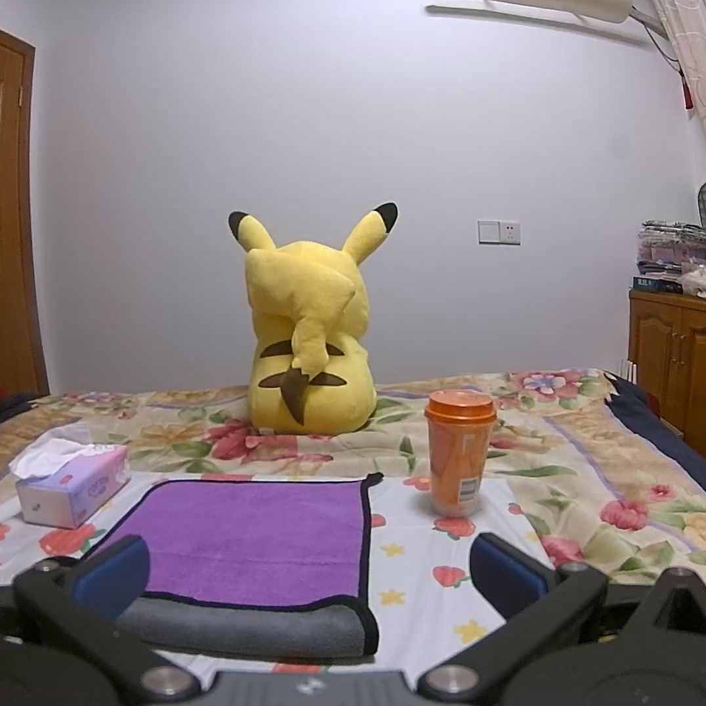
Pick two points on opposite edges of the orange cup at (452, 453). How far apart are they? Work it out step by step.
Real size: about 6.6 cm
Edges: (428, 453), (487, 453)
Size in pixels = 487 - 428 = 59 px
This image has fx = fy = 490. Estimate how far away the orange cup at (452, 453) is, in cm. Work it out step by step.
Depth = focal length * real size / size in pixels = 490 * 6.6 / 59 = 54.8 cm
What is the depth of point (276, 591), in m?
0.410
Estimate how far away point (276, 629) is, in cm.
34.0
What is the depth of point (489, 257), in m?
1.683
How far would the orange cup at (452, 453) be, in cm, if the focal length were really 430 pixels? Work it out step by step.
Depth = focal length * real size / size in pixels = 430 * 6.6 / 59 = 48.1 cm
